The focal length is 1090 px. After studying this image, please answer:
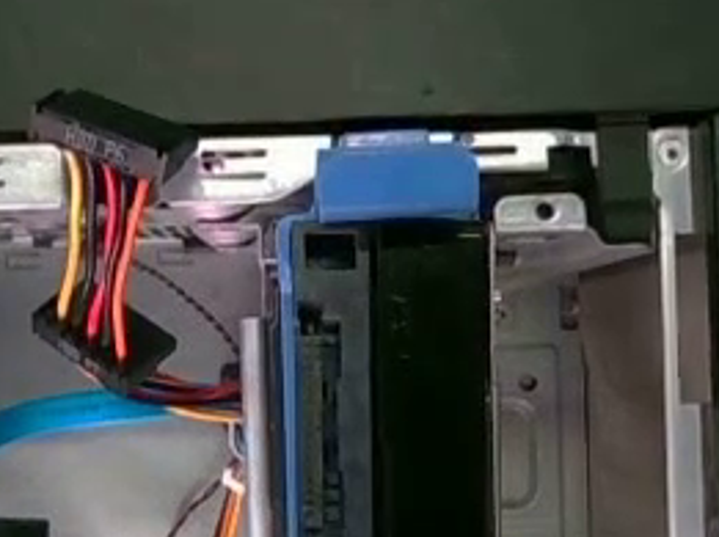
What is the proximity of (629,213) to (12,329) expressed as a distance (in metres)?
0.230

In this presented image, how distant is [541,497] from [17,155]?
0.226 meters

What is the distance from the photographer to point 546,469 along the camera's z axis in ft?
1.180

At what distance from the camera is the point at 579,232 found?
21.0 cm

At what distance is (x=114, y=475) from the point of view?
1.174 feet

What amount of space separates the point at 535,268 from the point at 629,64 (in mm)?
91

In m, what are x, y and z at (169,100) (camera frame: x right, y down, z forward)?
(-0.033, -0.029, 0.192)

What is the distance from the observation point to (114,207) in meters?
0.188

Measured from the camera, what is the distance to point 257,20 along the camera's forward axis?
0.194 metres

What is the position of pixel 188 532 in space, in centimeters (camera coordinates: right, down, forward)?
(-5.7, 8.9, 35.8)

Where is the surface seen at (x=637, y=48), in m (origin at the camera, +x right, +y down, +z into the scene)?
(0.049, -0.038, 0.196)

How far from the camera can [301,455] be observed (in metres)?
0.128

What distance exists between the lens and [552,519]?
35.9 cm

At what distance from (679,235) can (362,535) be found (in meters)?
0.103

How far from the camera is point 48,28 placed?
0.630 feet

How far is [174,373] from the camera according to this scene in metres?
0.360

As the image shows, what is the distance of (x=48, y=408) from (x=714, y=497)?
217 millimetres
